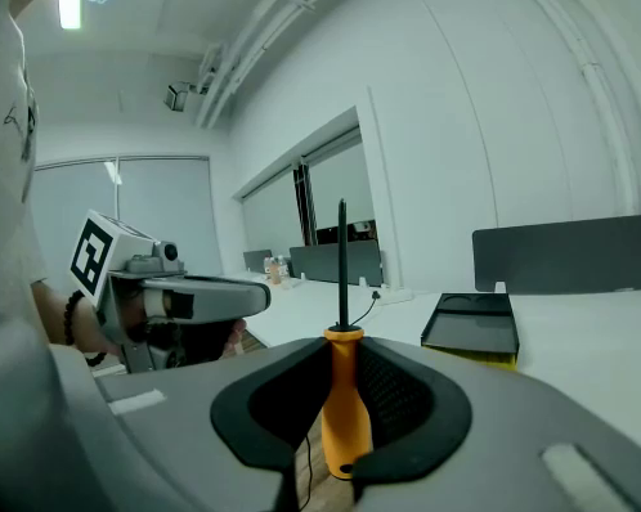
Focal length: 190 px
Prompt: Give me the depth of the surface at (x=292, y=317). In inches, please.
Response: 31.9 inches.

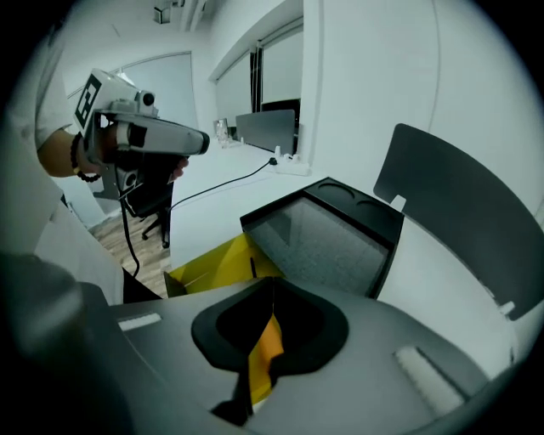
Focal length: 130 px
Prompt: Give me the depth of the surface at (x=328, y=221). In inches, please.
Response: 8.3 inches.

